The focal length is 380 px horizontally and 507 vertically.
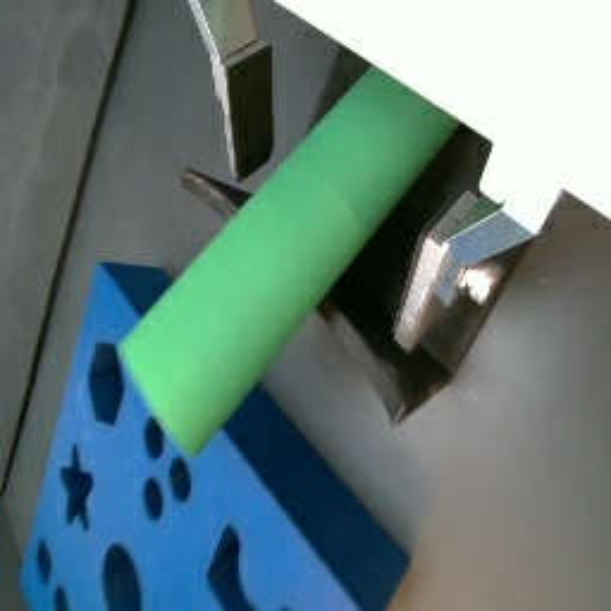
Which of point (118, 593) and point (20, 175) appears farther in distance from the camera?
point (20, 175)

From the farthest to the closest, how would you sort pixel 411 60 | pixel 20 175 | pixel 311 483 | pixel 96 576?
pixel 20 175, pixel 96 576, pixel 311 483, pixel 411 60

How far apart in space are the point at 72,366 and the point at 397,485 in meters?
0.228

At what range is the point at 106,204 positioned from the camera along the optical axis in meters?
0.334

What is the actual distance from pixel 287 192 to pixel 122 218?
0.241m

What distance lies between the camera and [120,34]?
1.067ft

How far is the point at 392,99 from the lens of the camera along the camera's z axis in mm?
139

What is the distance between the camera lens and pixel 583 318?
14.8cm

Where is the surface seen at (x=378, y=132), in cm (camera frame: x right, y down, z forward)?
(2.9, -4.8, 13.5)

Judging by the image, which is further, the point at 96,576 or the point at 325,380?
the point at 96,576

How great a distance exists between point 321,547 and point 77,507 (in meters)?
0.210

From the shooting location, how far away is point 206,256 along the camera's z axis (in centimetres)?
12.8

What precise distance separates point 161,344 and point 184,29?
235 mm

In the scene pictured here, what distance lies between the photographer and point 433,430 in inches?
7.03

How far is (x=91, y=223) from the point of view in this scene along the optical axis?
347 mm

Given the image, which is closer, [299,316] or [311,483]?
[299,316]

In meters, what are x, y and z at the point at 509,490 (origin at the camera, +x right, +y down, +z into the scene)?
(0.092, 0.059, 0.161)

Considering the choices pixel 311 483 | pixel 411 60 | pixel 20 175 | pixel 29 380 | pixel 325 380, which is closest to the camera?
pixel 411 60

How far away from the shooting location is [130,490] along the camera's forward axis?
0.227 m

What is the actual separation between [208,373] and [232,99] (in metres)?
0.082

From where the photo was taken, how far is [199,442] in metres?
0.117

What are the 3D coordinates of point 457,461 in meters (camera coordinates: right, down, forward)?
(0.074, 0.054, 0.173)
